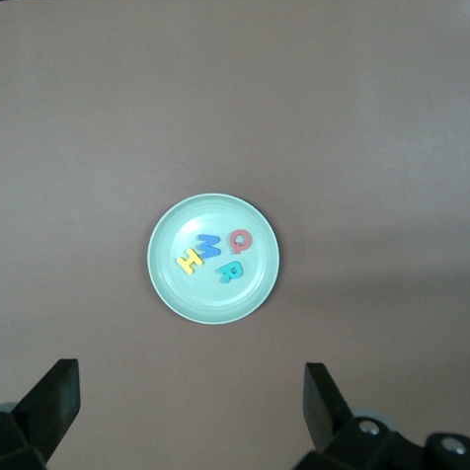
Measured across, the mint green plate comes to 20.0 cm.
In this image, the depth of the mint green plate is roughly 59.8 cm.
